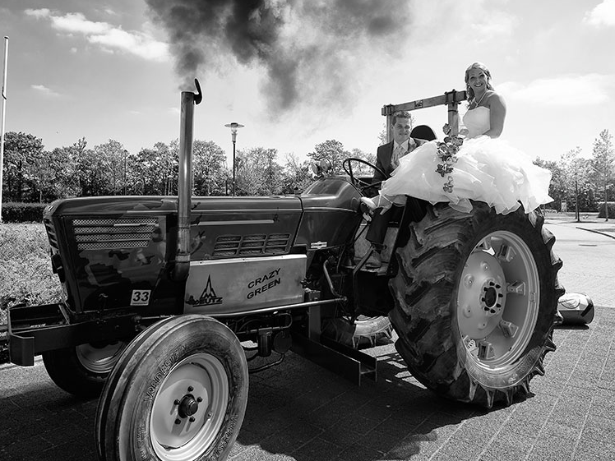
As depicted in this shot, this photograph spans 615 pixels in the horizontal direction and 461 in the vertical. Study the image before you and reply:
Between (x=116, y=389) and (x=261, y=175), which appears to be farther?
(x=261, y=175)

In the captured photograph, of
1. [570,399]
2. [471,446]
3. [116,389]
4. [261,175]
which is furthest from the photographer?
[261,175]

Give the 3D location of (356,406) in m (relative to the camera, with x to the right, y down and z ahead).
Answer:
(0.34, 1.28, 3.75)

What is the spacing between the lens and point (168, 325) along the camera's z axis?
2.41m

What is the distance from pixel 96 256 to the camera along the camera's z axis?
8.89 ft

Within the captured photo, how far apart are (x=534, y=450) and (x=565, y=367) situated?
6.04ft

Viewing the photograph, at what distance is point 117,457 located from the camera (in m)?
2.20

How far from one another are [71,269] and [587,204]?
59.6 m

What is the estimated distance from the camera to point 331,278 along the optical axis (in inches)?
151

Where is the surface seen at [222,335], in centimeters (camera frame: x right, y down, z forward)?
(-45, 55, 260)

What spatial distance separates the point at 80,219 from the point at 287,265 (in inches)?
54.0

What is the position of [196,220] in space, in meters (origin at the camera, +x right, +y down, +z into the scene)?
(-0.67, -0.06, 2.92)

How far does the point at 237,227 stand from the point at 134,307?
785 millimetres

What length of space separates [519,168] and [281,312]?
6.51ft

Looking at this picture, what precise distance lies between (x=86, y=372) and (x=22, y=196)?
42.3 metres

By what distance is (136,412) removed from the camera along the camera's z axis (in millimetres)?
2252

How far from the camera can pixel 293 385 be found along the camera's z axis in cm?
411

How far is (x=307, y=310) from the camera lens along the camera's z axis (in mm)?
3677

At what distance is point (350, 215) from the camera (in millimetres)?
3802

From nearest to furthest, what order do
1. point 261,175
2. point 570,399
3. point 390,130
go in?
1. point 570,399
2. point 390,130
3. point 261,175

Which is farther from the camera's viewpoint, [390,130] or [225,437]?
[390,130]

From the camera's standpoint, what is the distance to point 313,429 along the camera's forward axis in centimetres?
335

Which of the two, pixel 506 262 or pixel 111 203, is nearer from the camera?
pixel 111 203
